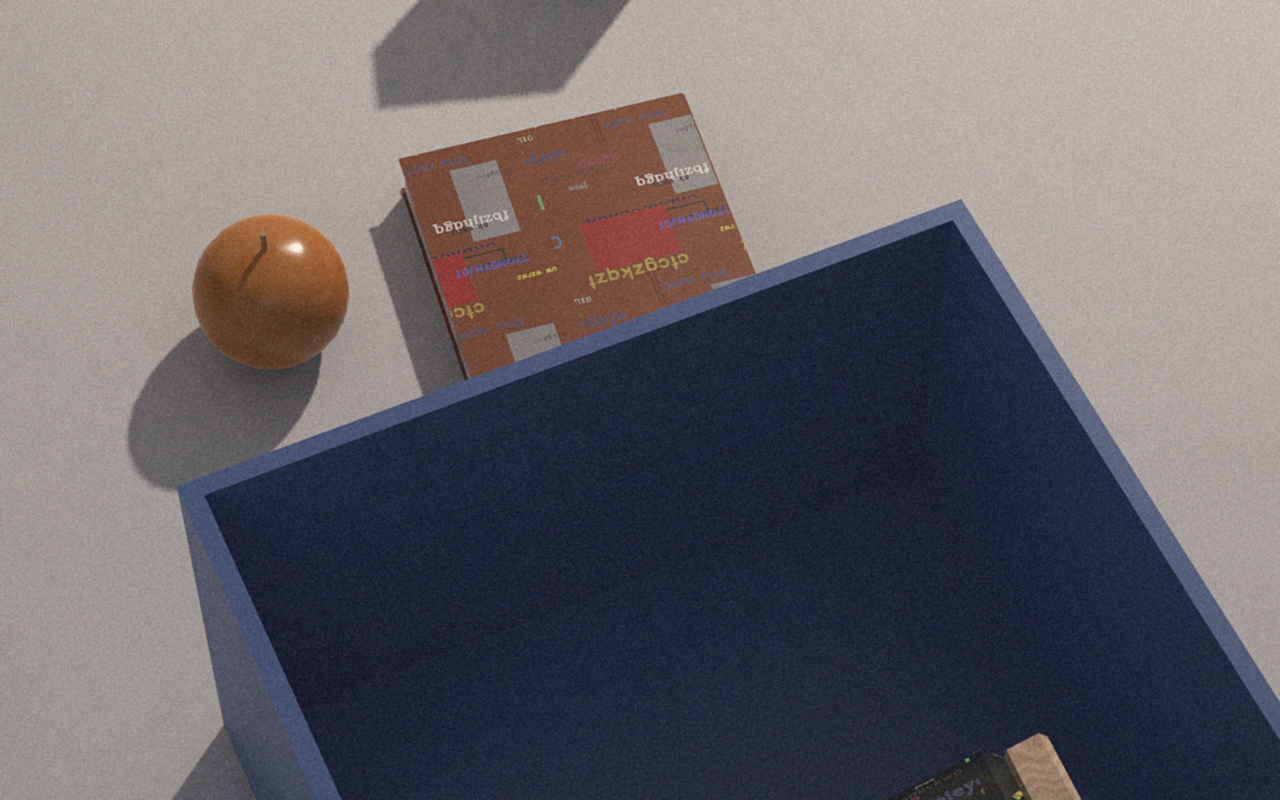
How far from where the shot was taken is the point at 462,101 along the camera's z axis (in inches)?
57.47

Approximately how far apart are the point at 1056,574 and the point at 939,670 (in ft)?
0.267

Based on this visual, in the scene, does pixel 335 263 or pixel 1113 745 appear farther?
pixel 335 263

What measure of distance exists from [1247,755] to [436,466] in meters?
0.298

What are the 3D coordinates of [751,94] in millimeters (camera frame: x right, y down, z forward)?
(48, -132, 1463)

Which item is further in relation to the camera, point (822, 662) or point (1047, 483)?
point (822, 662)

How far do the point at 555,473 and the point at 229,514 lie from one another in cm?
13.2

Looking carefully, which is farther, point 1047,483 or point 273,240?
point 273,240

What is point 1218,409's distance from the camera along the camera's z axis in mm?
1374

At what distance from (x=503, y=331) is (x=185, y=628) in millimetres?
176

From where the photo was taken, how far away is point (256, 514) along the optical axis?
1.170 meters

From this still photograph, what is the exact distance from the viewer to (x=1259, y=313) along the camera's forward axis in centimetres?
140.1

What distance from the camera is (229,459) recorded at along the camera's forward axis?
1356 millimetres

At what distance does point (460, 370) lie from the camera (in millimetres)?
1381

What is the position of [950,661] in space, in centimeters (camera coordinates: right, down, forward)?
(12.0, 10.1, 130.4)

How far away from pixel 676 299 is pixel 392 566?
0.663 feet

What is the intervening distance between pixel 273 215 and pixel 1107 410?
34.7 cm

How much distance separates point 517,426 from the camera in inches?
47.15

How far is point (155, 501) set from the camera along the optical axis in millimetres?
1345

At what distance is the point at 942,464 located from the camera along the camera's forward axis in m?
1.320

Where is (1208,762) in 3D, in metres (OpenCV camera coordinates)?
(0.196, 0.125, 1.164)
